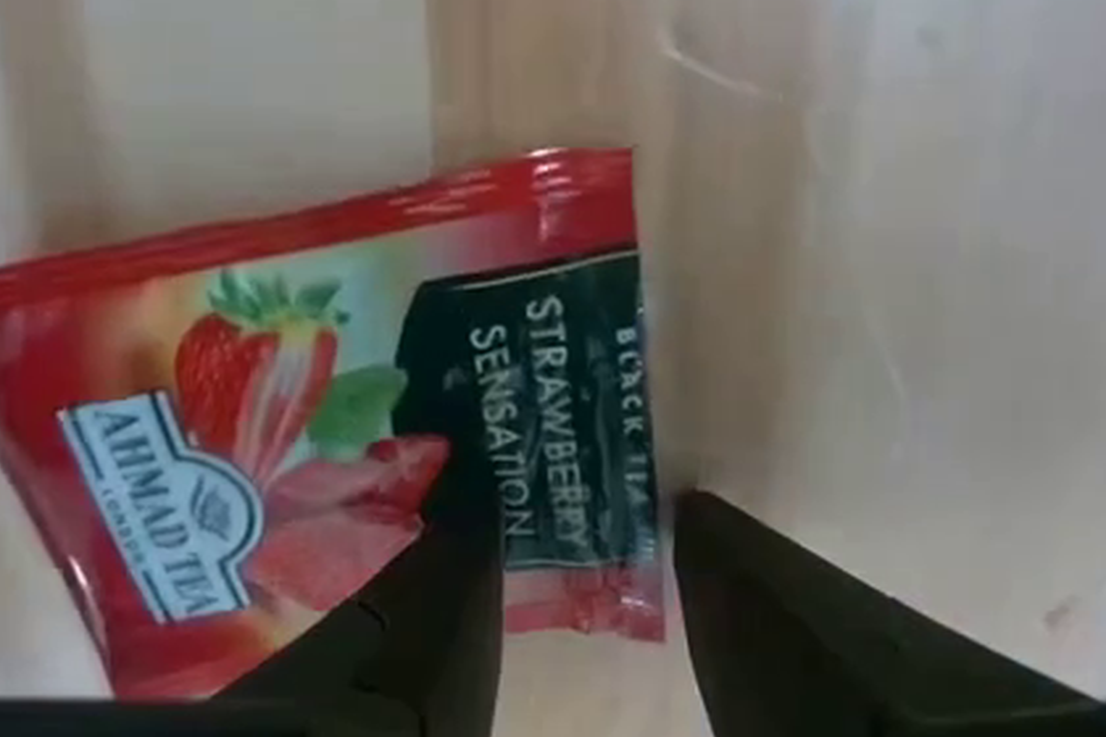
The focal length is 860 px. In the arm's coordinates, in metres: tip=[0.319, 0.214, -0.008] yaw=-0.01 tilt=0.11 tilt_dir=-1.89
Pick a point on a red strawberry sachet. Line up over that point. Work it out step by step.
Red strawberry sachet: pixel (275, 390)
Going straight down, the gripper lands at: (591, 519)
Offset right in the image ≈ -0.036 m
Offset up in the image ≈ 0.021 m
Image right, in the arm's axes = (cos(yaw), sin(yaw)) = (cos(-0.01), sin(-0.01)) = (1.000, -0.010)
Image up, in the arm's axes = (-sin(yaw), cos(yaw)) = (0.010, 1.000)
Move = offset right × image right + offset up × image up = -0.036 × (1.000, -0.010) + 0.021 × (0.010, 1.000) = (-0.036, 0.021) m
New position = tip + move = (0.319, 0.214) + (-0.036, 0.021) = (0.283, 0.235) m
Distance to move = √((-0.036)² + 0.021²) = 0.042 m
Lined up before the move (within 0.02 m)? 0.042 ≥ 0.02, so no
